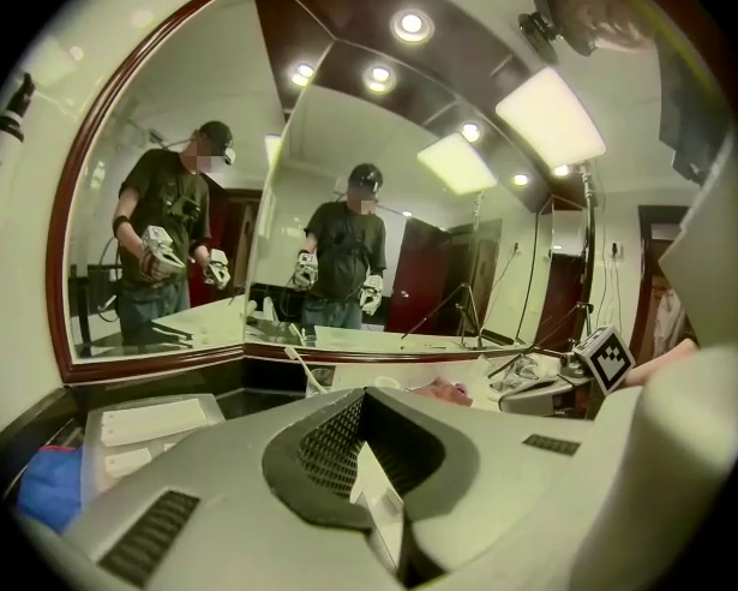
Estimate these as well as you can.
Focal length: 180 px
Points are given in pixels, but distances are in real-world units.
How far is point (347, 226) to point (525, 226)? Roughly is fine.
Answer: 5 ft
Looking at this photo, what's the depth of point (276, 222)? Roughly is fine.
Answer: 5 ft
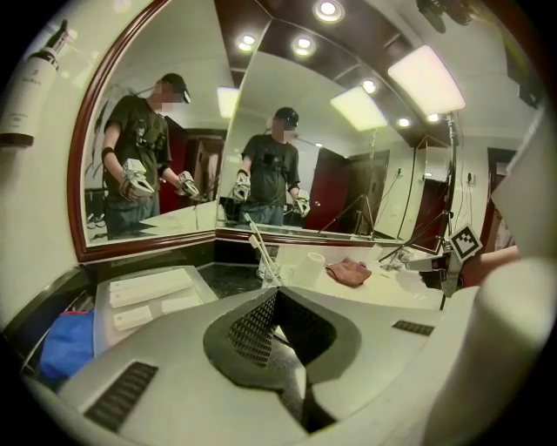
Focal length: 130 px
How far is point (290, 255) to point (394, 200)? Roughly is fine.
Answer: 5 ft
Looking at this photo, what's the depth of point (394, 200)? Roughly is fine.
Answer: 4 ft
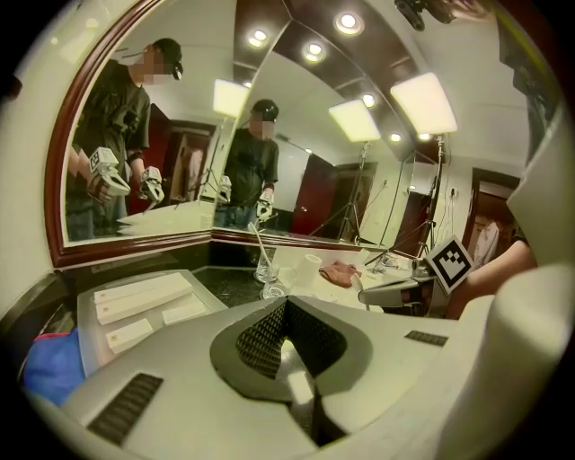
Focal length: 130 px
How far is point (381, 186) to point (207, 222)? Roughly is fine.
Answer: 6 ft
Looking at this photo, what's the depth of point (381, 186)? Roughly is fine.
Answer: 5 ft
